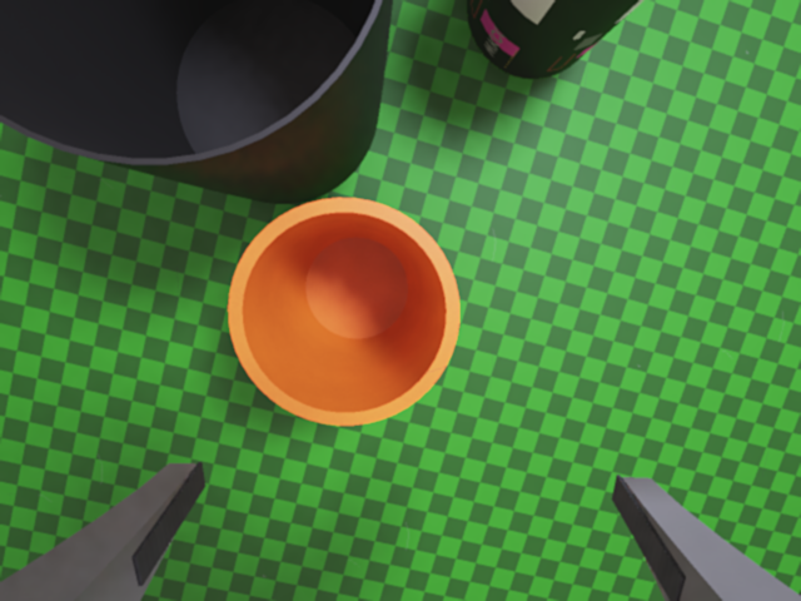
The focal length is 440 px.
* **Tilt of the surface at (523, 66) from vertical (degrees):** 0
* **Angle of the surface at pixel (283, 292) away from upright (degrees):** 6
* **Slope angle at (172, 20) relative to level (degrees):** 88
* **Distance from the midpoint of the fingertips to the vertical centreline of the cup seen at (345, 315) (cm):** 3.2
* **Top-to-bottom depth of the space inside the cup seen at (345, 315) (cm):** 8.4
